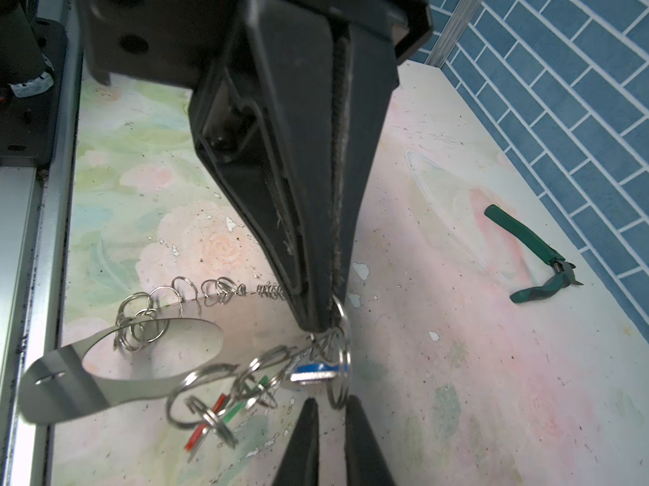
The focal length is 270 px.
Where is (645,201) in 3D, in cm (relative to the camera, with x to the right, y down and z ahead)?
(51.5, -6.4, 43.4)

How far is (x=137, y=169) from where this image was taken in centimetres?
27.2

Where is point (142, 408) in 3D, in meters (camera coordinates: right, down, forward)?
(-0.120, 0.103, 0.179)

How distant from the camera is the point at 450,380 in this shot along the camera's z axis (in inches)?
10.48

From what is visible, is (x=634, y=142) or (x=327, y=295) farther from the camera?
(x=634, y=142)

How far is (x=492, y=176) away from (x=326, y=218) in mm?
554

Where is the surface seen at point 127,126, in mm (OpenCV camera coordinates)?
(-204, -113, 293)

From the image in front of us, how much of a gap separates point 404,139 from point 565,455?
0.437 meters

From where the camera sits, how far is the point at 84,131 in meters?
0.274

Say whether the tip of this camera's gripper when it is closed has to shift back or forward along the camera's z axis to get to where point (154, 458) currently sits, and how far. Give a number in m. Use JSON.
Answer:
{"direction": "forward", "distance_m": 0.076}

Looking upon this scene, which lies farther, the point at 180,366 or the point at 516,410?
the point at 516,410

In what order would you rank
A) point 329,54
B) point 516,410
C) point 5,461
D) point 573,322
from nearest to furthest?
point 329,54
point 5,461
point 516,410
point 573,322

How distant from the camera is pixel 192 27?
66mm

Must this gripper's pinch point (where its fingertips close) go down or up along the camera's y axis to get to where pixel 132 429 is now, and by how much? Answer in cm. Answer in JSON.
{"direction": "down", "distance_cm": 5.8}

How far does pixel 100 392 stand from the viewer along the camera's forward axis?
176 mm

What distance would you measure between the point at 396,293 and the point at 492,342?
0.128 m

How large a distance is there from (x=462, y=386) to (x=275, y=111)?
0.983 ft

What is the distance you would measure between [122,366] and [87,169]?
17.3 cm

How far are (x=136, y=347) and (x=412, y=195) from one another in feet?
1.187

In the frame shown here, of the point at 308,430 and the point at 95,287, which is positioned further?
the point at 95,287

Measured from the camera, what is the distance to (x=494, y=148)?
58.1cm

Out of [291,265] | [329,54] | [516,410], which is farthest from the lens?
[516,410]

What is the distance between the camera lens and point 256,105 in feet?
0.227

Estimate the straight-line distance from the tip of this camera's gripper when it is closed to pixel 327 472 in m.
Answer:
0.145

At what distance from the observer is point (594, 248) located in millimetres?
493

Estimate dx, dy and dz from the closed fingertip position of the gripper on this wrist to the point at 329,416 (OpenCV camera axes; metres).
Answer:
(0.004, 0.076, 0.121)

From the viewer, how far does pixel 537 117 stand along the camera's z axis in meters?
0.564
